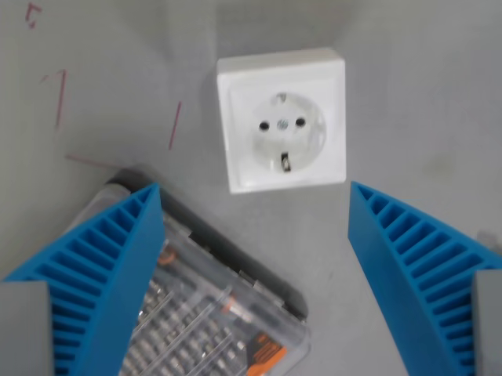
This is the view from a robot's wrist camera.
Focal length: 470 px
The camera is 10.8 inches above the table.
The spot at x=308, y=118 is 1.4 inches above the table.
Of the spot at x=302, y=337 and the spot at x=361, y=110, the spot at x=302, y=337 is higher.
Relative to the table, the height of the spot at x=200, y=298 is 0.7 inches.
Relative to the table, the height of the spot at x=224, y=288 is 0.7 inches.
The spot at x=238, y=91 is 1.8 inches above the table.
